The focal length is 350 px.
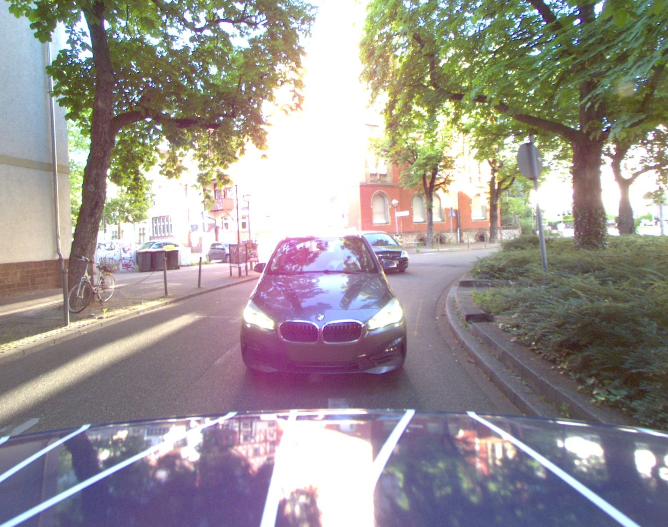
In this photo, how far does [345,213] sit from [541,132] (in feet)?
46.6

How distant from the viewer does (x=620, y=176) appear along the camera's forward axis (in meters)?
17.2

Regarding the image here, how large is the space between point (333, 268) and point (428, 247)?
22.9m

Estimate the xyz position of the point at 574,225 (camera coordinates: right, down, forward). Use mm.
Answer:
(7049, -1178, 11131)

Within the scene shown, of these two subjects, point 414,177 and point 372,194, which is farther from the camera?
point 372,194

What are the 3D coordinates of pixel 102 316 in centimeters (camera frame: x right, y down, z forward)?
(-512, 117, 718)

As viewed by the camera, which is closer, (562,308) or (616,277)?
(562,308)

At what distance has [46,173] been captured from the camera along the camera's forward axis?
9643 mm

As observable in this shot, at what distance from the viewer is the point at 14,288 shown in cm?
888

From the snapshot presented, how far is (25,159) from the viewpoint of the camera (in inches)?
356

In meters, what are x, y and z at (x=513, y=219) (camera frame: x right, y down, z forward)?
(17.71, -4.52, 36.74)

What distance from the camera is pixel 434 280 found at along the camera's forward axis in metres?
11.9

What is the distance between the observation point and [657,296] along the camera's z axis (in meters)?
3.74

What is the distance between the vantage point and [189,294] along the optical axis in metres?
9.92

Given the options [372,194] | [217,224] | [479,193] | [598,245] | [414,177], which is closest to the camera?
[598,245]

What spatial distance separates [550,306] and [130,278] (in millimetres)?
15011

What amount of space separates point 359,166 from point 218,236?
23132 millimetres

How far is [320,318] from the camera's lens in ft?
11.3

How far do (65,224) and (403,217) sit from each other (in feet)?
80.4

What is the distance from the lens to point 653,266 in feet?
19.4

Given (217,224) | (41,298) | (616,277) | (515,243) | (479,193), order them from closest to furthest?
(616,277) < (41,298) < (515,243) < (479,193) < (217,224)

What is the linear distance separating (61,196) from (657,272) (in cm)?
1413

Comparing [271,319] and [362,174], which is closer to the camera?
[271,319]
